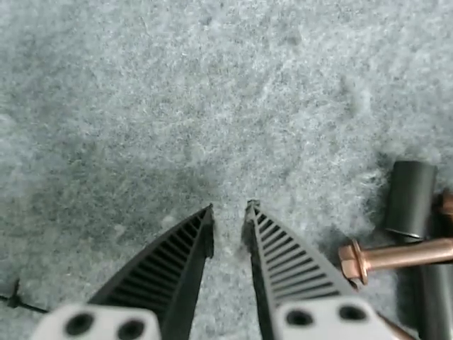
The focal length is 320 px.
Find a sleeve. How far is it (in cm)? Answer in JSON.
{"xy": [410, 199], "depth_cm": 13.8}
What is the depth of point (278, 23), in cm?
16.8
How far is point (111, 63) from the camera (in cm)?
16.9
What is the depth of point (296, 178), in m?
0.15
